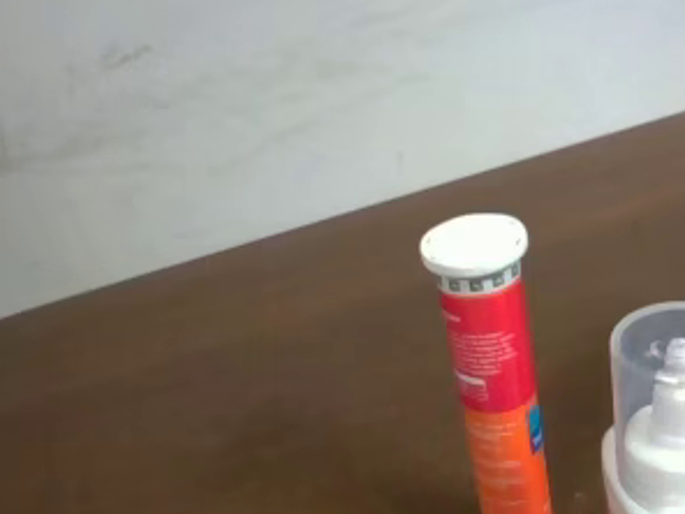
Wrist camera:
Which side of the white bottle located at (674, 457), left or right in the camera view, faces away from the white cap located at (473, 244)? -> right
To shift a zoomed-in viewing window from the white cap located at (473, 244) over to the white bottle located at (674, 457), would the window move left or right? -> right
